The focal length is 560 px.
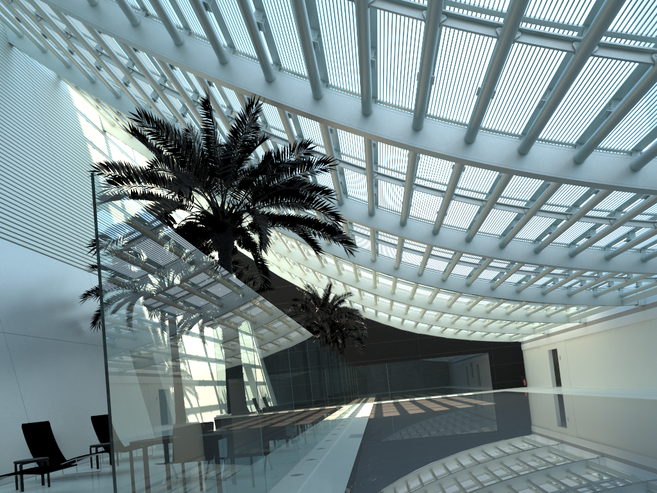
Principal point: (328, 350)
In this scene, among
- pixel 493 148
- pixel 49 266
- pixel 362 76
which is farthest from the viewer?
pixel 49 266

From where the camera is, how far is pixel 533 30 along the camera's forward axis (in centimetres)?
693

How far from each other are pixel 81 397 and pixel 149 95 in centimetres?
832

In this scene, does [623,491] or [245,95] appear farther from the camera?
[245,95]

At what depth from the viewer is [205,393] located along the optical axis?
16.5ft

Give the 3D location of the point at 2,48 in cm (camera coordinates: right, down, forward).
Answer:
(-994, -922, 1708)

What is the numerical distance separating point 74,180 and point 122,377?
18255 mm

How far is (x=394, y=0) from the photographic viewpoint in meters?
7.17

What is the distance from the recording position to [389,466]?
8605 mm

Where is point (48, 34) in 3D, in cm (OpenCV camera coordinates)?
(-742, -838, 1483)

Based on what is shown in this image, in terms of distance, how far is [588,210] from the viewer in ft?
38.8

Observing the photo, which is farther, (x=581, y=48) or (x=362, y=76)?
(x=362, y=76)

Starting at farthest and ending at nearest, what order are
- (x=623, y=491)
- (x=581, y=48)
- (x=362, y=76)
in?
1. (x=362, y=76)
2. (x=581, y=48)
3. (x=623, y=491)

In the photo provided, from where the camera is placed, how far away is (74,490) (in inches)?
361

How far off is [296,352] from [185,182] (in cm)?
374

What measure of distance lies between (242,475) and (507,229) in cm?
1192

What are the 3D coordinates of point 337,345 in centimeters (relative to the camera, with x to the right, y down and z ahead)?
(61, -40, 3949)

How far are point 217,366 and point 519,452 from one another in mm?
5340

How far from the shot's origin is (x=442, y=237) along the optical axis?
52.3ft

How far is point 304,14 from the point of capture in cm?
791

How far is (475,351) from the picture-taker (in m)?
40.1

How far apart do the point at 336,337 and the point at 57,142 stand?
22225 millimetres

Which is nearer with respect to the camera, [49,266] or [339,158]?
[339,158]
